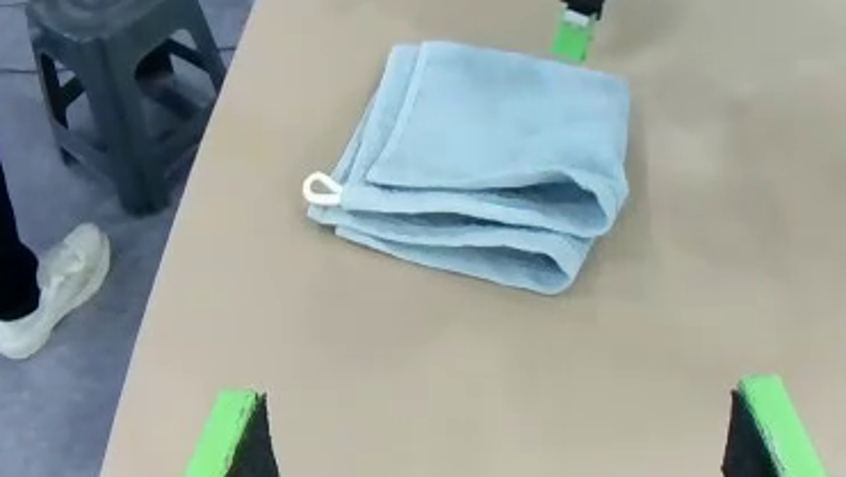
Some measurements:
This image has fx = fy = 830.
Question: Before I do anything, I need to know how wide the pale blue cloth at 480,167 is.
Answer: Roughly 19.1 centimeters

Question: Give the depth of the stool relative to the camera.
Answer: Roughly 130.0 centimeters

